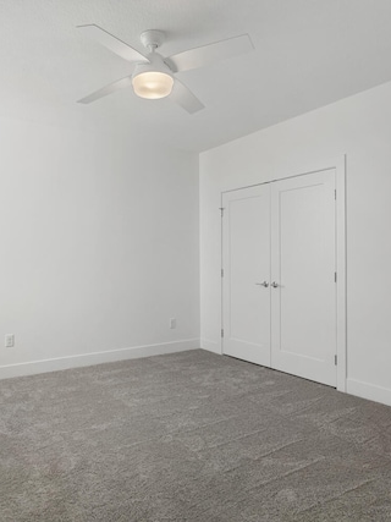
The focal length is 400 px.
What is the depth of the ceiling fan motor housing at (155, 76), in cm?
252.0
